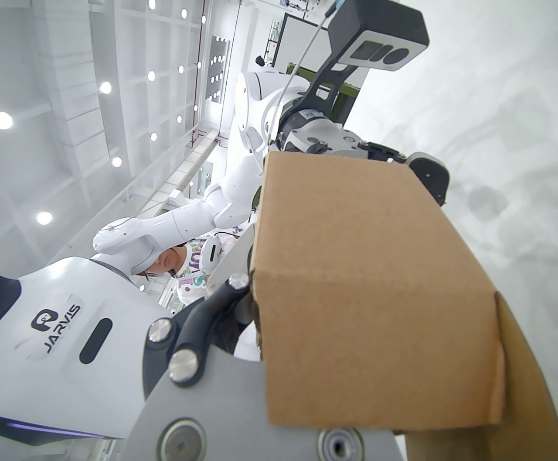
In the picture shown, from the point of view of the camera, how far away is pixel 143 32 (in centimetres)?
403.4

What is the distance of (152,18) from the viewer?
13.218ft

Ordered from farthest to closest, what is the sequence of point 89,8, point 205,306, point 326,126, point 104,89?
point 104,89
point 89,8
point 326,126
point 205,306

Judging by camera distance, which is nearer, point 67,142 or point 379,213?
point 379,213

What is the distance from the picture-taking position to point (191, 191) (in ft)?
20.553

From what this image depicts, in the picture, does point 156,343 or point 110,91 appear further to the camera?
point 110,91

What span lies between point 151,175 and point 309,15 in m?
5.201

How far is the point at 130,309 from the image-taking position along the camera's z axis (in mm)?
367

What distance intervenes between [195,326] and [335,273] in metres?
0.047

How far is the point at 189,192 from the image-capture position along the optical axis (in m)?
6.212

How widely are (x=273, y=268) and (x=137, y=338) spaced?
16.80 inches

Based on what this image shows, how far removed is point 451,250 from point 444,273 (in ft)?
0.041

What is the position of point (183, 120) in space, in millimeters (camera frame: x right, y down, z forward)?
(-2799, -3016, 6331)

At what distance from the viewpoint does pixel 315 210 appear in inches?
3.27

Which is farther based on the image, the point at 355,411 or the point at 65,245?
the point at 65,245

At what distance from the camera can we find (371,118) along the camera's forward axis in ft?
1.351

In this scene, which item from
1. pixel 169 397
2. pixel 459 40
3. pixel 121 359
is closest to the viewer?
pixel 169 397

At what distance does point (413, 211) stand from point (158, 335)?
0.109 metres

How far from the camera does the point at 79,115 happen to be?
3.642m

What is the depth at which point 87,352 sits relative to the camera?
0.289 m

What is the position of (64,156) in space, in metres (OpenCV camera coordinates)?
(-3.890, -1.144, 3.611)

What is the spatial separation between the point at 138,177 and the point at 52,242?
7.475 ft

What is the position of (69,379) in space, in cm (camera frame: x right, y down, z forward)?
(-29.1, 22.9, 26.0)
